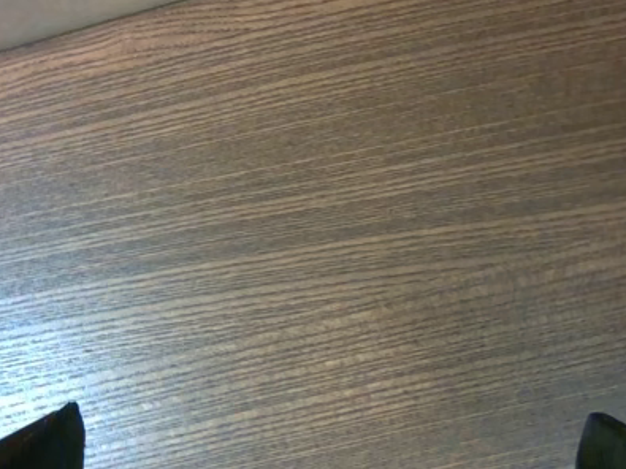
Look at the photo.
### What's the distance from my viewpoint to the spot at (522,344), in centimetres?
Roughly 19.0 centimetres

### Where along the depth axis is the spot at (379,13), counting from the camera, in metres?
Roughly 0.214 metres

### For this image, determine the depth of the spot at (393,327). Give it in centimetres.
Roughly 19.5 centimetres

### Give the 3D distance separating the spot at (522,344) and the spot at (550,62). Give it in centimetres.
Roughly 11.3 centimetres

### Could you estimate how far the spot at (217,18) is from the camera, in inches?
Roughly 8.6 inches

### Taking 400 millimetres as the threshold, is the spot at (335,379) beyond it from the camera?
No

